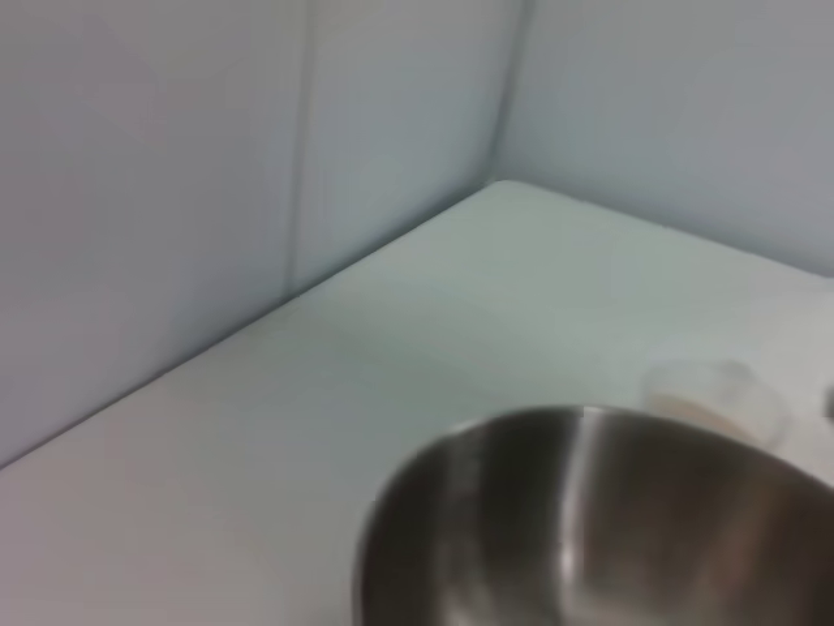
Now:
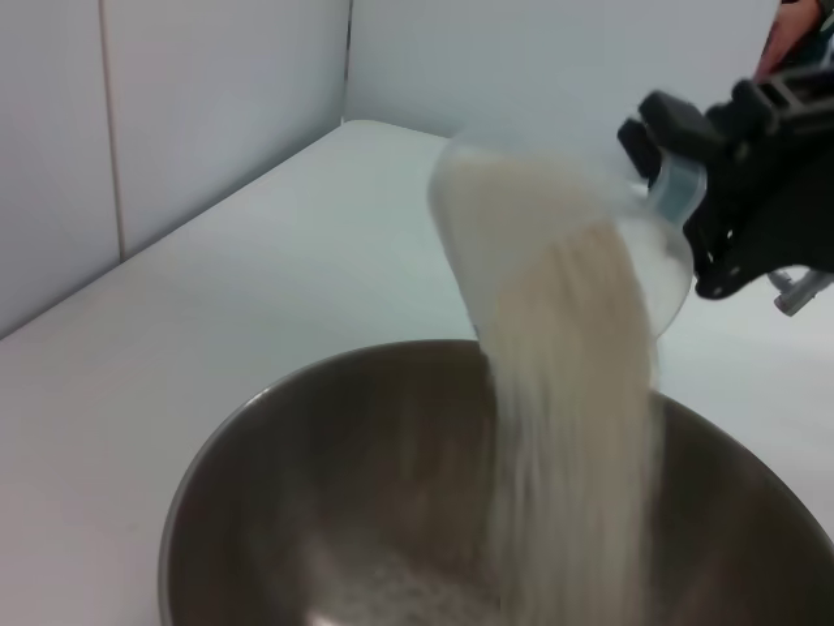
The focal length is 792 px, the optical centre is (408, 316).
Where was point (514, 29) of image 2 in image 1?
[671, 104]
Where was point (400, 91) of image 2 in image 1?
[549, 156]
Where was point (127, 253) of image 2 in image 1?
[293, 292]
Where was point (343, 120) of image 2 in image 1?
[492, 179]
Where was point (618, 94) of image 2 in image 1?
[774, 174]
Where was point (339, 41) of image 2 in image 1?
[495, 106]
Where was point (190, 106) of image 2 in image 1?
[361, 161]
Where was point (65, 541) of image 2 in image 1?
[234, 555]
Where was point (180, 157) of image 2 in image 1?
[347, 207]
